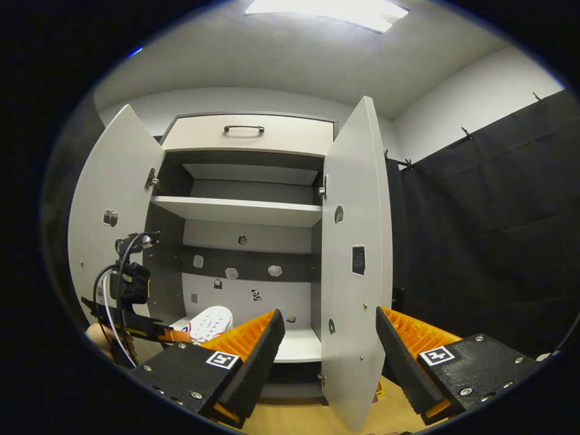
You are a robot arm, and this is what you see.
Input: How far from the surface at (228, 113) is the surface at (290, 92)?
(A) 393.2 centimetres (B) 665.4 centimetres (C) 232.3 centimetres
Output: C
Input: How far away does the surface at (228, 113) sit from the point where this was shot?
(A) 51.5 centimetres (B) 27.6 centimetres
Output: A
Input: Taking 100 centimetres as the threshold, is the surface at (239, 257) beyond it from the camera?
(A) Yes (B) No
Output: B
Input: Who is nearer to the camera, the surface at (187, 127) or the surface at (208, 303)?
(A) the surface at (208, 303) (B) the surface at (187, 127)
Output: B
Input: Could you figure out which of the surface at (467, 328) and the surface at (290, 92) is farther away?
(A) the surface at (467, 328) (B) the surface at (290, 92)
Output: B
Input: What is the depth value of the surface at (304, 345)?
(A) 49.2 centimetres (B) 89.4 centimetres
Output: A
